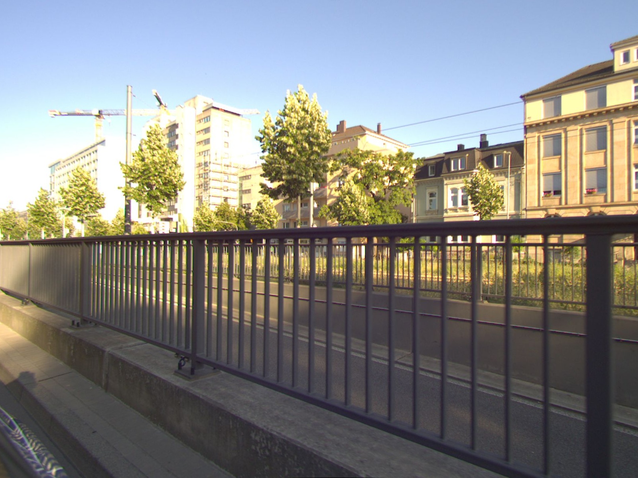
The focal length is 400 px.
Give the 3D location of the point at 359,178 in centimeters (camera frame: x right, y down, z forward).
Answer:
(544, -769, 5210)

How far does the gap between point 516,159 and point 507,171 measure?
1.33m

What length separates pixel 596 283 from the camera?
48.2ft

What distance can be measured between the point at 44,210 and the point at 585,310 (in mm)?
37413

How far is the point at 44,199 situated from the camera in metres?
33.0

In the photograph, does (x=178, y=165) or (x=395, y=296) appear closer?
(x=395, y=296)

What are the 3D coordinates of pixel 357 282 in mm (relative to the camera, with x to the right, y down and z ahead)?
(956, 1041, 9741)

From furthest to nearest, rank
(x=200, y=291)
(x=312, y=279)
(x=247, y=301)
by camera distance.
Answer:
(x=200, y=291) > (x=247, y=301) > (x=312, y=279)

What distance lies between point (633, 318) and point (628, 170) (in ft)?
118

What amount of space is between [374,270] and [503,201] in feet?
26.3

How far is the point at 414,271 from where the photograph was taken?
69.0ft

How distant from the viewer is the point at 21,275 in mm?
6644

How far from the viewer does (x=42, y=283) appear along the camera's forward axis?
582 cm

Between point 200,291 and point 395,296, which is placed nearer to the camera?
point 395,296

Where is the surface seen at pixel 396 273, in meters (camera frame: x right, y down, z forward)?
(4.26, 1.80, 21.43)

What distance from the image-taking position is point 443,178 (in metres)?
43.2

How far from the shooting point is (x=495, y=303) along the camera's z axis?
21.5ft

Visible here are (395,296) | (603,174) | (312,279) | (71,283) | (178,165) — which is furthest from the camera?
(603,174)

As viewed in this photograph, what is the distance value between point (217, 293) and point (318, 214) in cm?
3732

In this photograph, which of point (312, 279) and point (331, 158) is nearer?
point (312, 279)

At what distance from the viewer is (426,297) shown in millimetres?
7676

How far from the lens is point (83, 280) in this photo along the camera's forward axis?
4536mm

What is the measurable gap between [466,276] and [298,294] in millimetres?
11784
